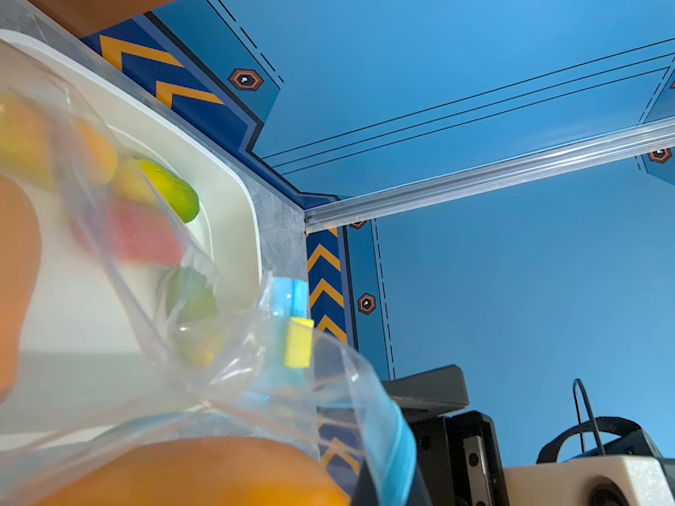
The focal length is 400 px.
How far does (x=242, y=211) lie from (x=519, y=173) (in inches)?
23.41

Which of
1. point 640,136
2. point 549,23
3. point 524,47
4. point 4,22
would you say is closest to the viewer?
point 4,22

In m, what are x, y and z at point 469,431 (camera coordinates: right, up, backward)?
(0.072, -0.090, -0.214)

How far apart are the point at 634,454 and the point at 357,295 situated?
80.8cm

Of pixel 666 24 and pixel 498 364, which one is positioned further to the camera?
pixel 498 364

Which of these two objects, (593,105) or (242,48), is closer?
(242,48)

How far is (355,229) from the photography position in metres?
0.994

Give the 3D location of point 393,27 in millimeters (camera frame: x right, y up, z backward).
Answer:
(74, 273, -504)

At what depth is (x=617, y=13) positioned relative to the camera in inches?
19.06

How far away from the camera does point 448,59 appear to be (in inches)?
21.96

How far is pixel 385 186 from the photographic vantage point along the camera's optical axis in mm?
917

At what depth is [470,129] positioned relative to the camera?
28.49 inches

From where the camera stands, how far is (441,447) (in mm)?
216

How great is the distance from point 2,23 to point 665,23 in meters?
0.781

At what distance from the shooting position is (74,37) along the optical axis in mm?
485

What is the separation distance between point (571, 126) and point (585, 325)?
0.372m

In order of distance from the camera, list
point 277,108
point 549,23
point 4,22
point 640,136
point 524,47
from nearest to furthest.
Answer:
point 4,22
point 549,23
point 524,47
point 277,108
point 640,136

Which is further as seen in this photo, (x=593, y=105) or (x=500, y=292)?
(x=500, y=292)

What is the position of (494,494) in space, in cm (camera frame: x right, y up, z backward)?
(7.7, -10.9, -19.0)

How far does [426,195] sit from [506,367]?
38.9 cm

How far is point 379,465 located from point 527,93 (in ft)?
2.279

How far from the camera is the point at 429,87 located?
2.005ft

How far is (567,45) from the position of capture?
535 millimetres
